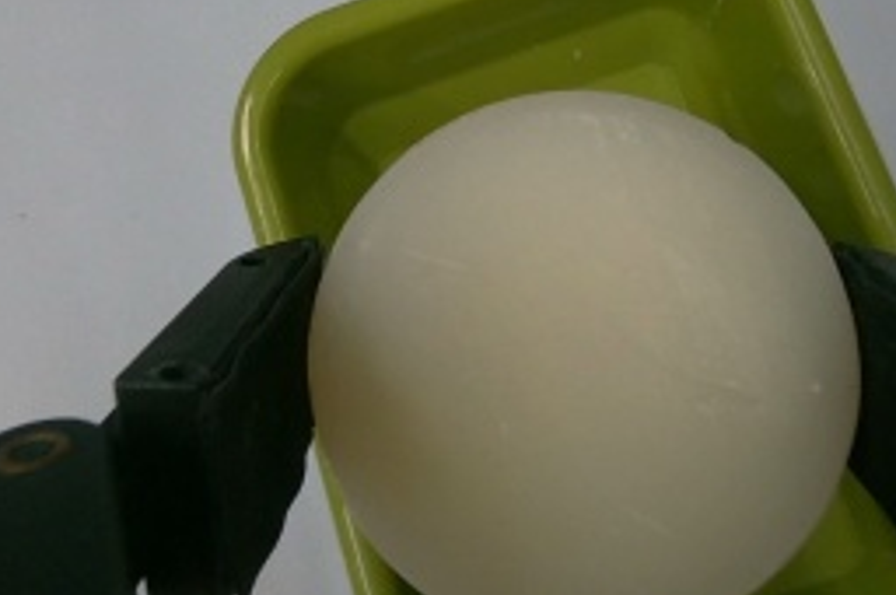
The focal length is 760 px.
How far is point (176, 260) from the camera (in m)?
0.157
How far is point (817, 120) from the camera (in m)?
0.113
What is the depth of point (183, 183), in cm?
16.0
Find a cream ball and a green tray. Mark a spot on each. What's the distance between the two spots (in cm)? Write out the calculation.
Cream ball: at (586, 341), depth ≈ 7.6 cm
Green tray: at (649, 5), depth ≈ 13.3 cm
Offset across the image ≈ 5.3 cm
Depth offset = 13.3 − 7.6 = 5.7 cm
Distance = √(offset across the image² + depth offset²) = √(5.3² + 5.7²) = 7.8 cm
